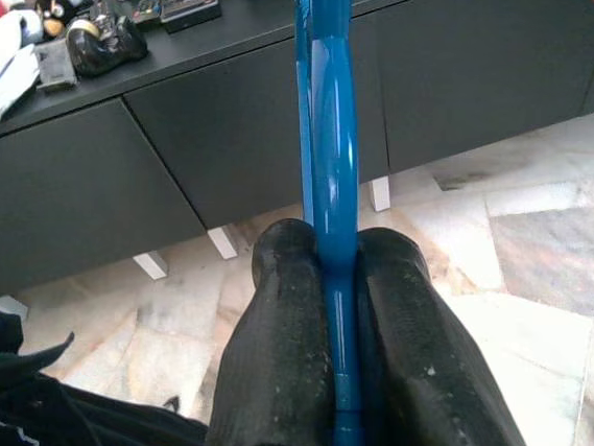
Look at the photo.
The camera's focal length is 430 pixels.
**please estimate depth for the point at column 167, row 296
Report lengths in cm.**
105.5 centimeters.

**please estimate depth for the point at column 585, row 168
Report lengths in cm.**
100.2 centimeters.

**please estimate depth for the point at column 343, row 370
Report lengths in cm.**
7.5 centimeters.

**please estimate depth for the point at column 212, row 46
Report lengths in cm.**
61.1 centimeters.

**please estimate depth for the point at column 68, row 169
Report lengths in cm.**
69.4 centimeters.

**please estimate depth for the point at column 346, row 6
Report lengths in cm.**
8.7 centimeters.

